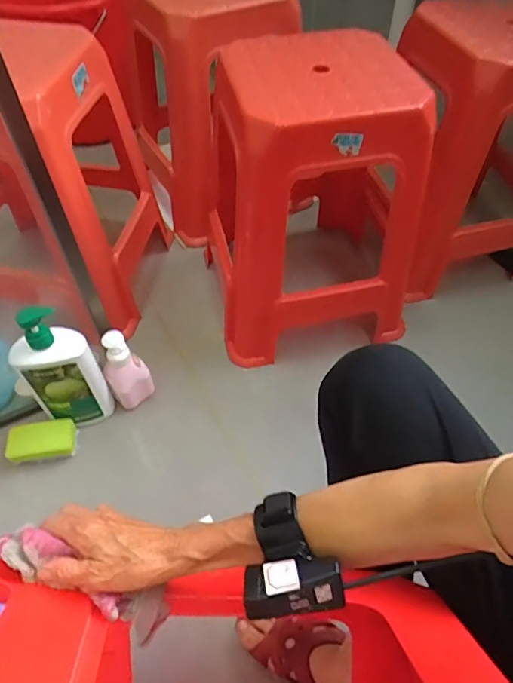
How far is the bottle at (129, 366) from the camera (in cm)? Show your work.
Edges: (101, 337), (147, 399)
Physical size ≈ 13.3 cm
Size in the image = √((147 - 101)² + (399 - 337)²) = 77 px
Focal length ≈ 470 px
Distance from the camera = focal length · physical size / size in the image = 470 · 13.3 / 77 = 81.2 cm
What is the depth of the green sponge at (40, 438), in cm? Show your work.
Edges: (5, 445), (77, 435)
Physical size ≈ 12.2 cm
Size in the image = √((77 - 5)² + (445 - 435)²) = 73 px
Distance from the camera = focal length · physical size / size in the image = 470 · 12.2 / 73 = 78.5 cm
